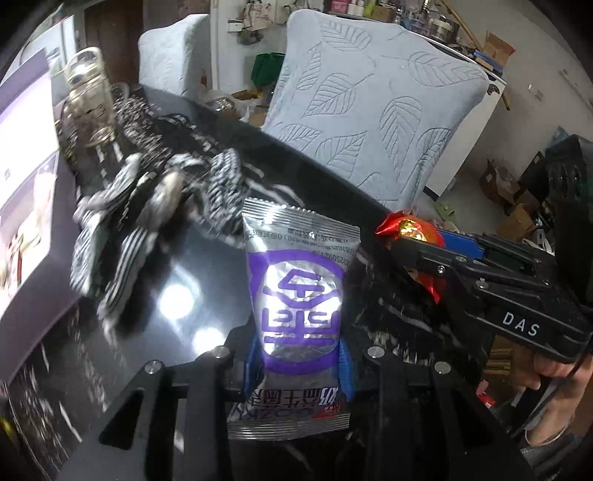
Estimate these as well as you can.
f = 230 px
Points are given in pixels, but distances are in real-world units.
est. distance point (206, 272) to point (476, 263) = 0.178 m
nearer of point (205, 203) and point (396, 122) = point (205, 203)
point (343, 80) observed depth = 0.366 m
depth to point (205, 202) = 0.198 m
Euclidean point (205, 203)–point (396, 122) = 0.372 m
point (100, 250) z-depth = 0.108 m
